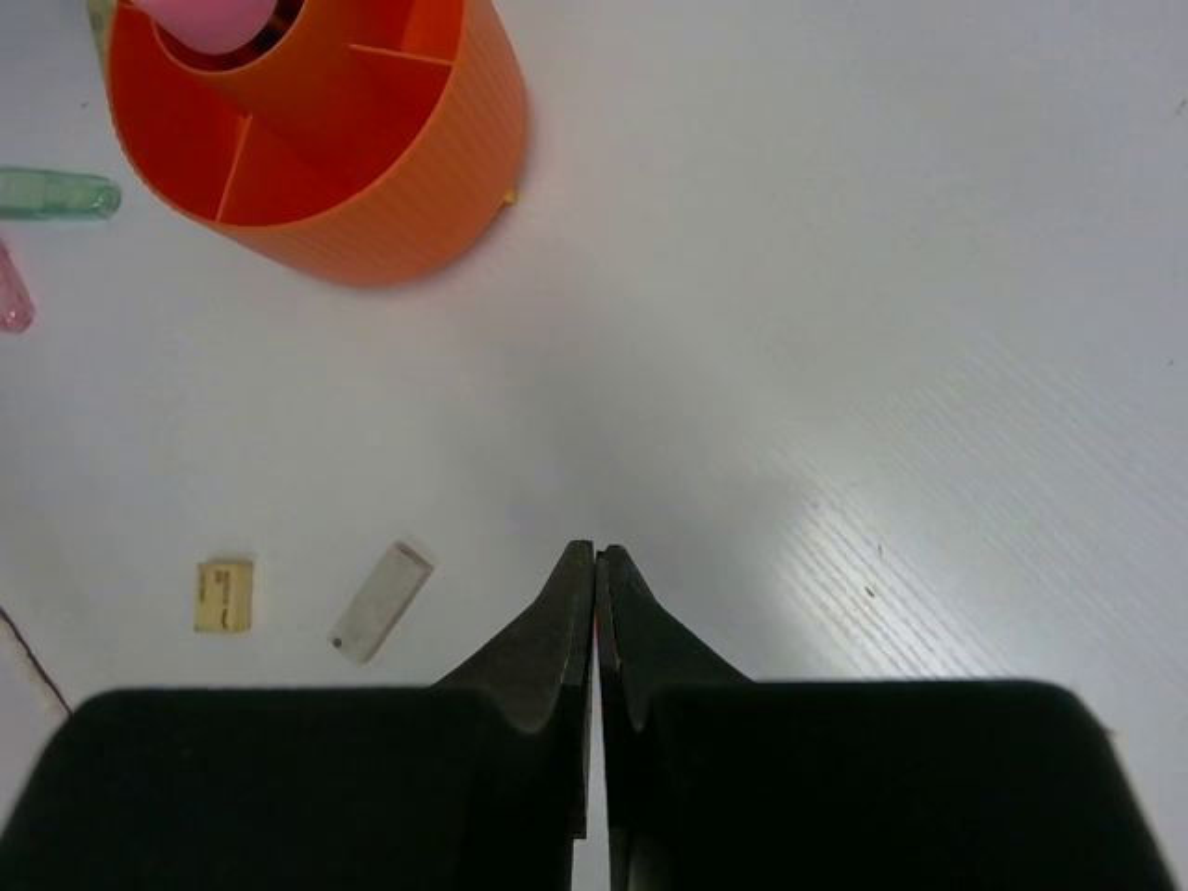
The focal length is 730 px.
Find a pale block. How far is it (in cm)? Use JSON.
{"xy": [381, 598], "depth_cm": 32.8}
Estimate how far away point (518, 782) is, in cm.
4.8
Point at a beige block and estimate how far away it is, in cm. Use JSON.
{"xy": [225, 596], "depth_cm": 34.1}
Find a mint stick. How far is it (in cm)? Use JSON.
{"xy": [47, 192], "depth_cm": 38.3}
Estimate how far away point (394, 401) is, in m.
0.344
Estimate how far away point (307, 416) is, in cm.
35.2
